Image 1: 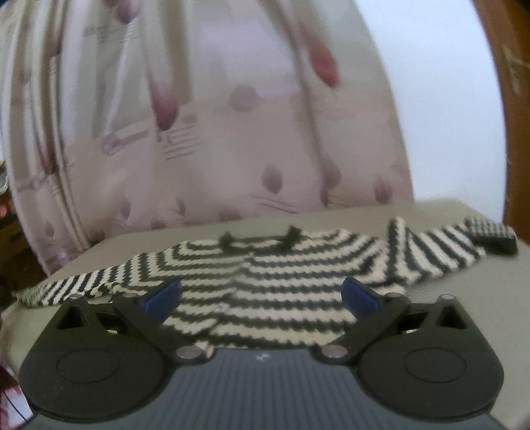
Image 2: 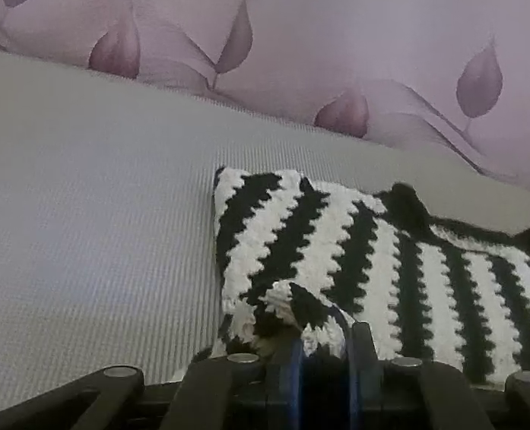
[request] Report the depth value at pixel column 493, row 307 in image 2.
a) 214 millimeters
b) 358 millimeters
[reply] b)
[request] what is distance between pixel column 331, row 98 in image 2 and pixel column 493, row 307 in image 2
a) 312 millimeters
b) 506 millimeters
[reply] a)
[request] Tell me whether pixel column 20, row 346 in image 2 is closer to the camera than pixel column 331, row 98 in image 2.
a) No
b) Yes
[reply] b)
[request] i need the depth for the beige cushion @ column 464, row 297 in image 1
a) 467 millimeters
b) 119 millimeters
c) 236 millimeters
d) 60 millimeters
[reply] c)
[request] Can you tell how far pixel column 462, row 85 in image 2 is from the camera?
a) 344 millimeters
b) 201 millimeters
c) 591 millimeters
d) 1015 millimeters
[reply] c)
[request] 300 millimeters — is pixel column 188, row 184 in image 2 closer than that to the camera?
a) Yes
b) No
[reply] b)
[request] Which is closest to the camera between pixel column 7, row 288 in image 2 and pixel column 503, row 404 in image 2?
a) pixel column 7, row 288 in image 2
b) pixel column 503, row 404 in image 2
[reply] b)
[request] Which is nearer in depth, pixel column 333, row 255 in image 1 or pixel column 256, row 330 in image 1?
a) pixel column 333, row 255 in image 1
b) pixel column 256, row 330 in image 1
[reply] b)
